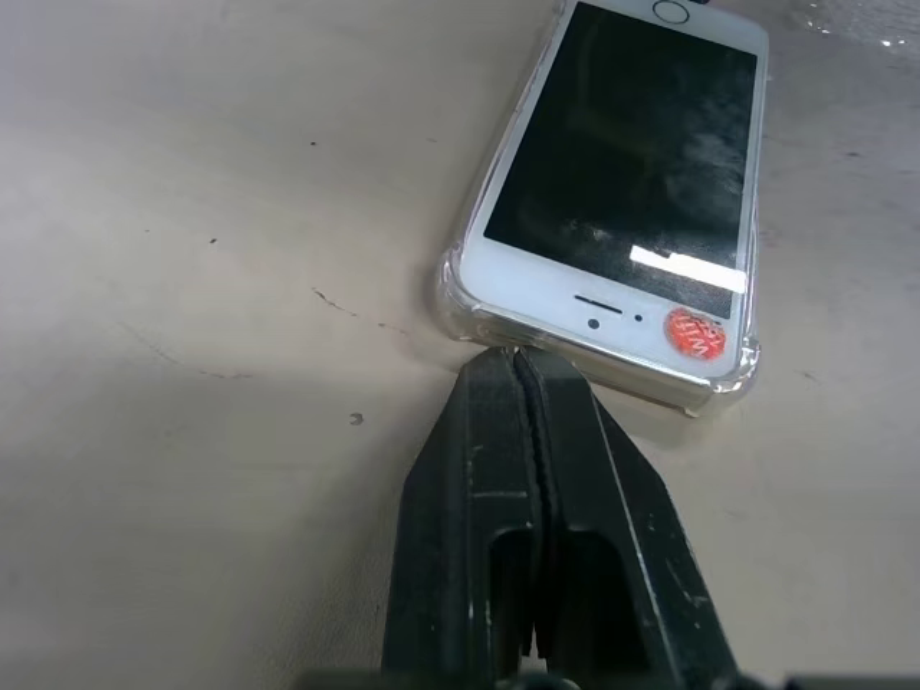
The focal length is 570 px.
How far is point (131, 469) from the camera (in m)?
0.091
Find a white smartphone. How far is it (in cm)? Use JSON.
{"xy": [634, 187], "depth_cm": 12.1}
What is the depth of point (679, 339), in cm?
10.4
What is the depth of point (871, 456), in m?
0.107
